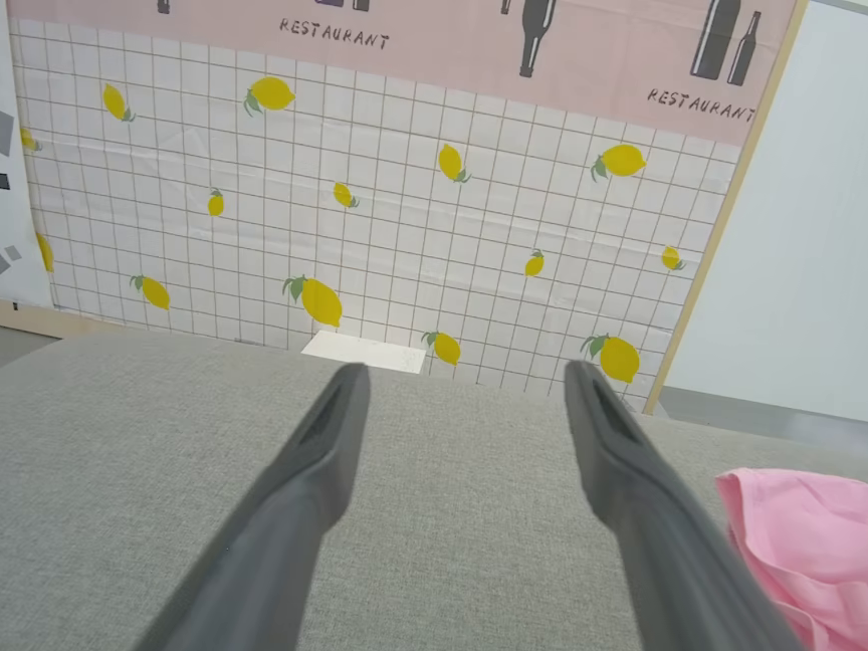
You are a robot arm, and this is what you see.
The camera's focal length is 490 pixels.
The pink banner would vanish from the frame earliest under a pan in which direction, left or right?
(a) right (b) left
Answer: b
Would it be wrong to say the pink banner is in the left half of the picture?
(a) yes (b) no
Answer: a
